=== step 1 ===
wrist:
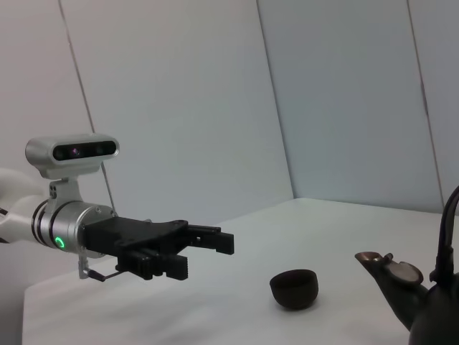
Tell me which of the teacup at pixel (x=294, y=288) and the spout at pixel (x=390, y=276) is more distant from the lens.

the teacup

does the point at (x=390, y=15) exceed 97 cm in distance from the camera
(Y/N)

N

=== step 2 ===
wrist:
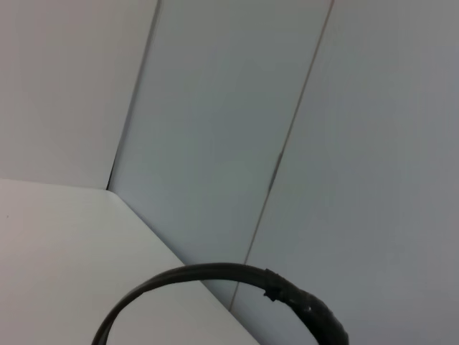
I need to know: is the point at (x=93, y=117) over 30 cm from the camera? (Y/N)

Y

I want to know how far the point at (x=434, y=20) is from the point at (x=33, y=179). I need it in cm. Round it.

roughly 63 cm

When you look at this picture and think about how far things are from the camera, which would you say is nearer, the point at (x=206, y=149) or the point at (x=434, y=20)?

the point at (x=434, y=20)

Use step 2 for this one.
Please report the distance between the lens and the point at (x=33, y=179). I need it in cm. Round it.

roughly 73 cm

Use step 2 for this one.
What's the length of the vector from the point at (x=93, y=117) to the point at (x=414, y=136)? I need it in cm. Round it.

roughly 54 cm

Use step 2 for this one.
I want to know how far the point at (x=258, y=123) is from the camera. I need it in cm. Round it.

roughly 54 cm

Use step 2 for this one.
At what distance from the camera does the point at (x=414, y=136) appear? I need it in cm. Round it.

roughly 39 cm

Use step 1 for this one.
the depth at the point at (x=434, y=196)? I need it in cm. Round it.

roughly 68 cm

